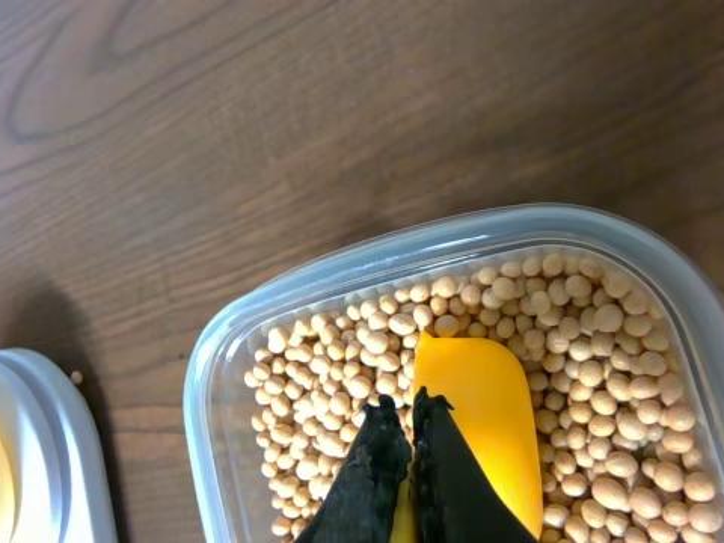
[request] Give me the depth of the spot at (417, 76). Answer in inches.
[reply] 8.2 inches
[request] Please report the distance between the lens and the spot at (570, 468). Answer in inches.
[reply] 5.2 inches
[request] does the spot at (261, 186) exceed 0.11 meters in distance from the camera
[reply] yes
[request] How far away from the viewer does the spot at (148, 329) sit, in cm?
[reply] 28.8 centimeters
